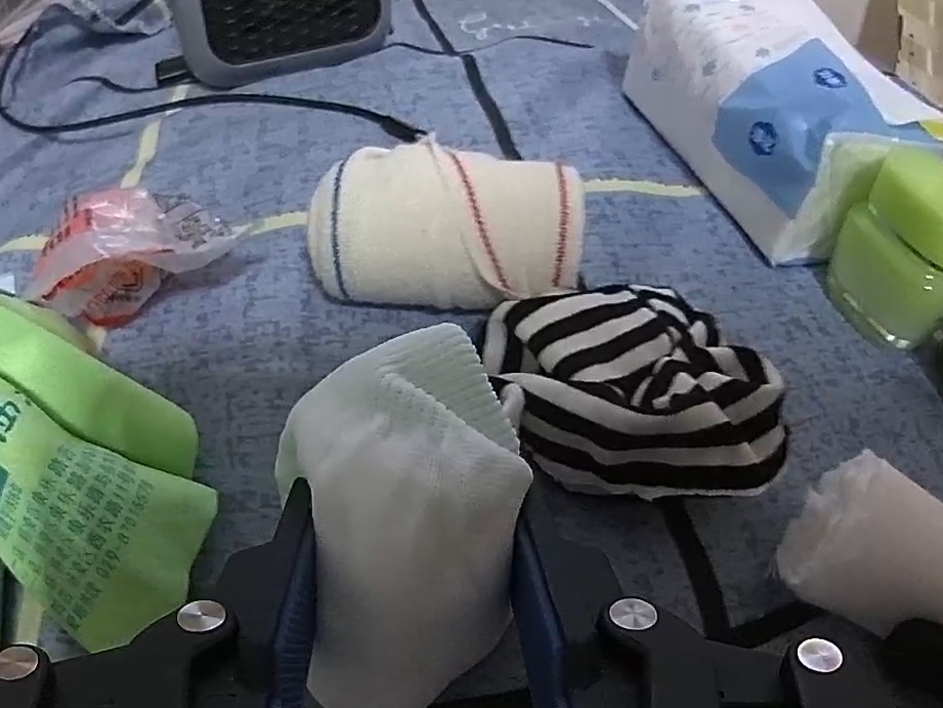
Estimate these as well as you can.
Query: Does the green packet at pixel <73, 465> appear somewhere other than right of the photo's centre?
Result: yes
Query: If this photo were rotated a quarter turn clockwise, which part would the green packet at pixel <73, 465> end up in, bottom or top?
Result: top
